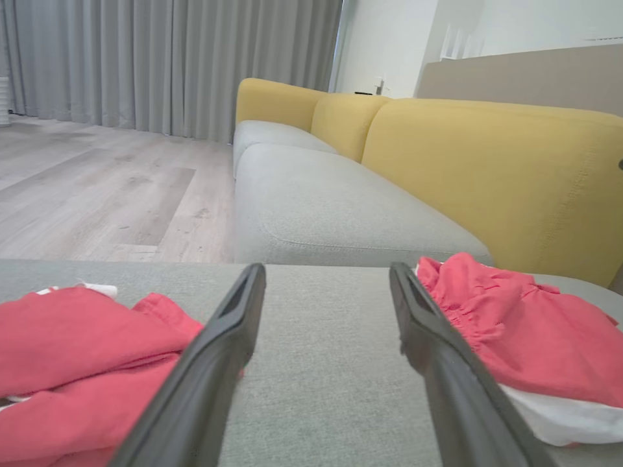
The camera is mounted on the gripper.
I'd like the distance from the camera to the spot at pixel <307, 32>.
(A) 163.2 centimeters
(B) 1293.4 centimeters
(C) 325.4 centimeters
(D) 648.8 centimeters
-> C
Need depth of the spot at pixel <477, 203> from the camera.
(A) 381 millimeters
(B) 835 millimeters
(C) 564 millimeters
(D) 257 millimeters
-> B
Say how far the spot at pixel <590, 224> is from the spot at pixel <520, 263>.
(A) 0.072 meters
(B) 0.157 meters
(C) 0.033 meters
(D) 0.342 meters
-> B
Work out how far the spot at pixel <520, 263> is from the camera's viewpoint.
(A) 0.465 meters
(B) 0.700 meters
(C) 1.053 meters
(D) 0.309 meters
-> B
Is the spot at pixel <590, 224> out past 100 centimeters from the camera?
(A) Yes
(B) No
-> B
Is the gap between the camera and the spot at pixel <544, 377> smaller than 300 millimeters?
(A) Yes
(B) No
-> A
